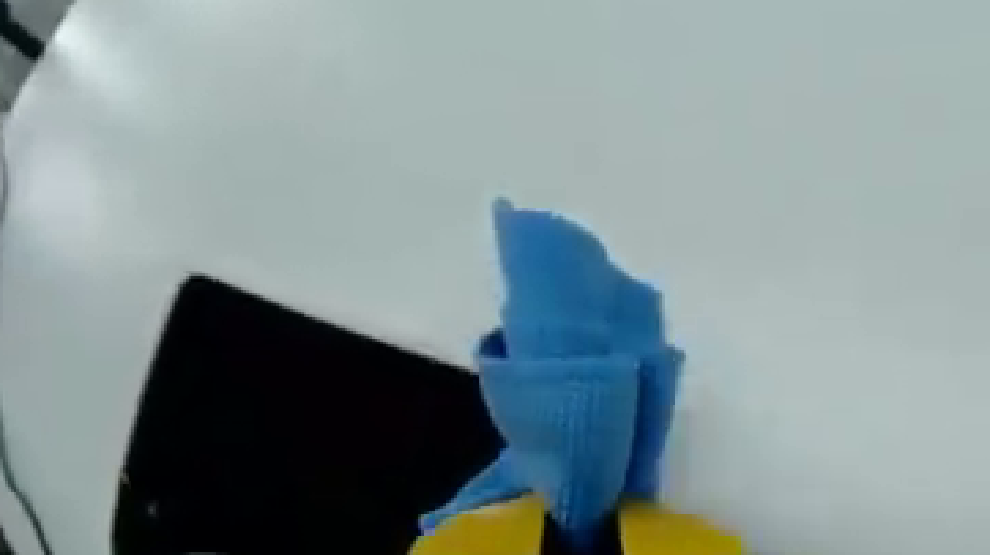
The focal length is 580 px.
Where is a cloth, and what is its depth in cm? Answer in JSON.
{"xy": [581, 367], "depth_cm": 9.6}
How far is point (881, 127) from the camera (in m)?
0.184
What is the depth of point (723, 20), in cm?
21.9
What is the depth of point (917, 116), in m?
0.181
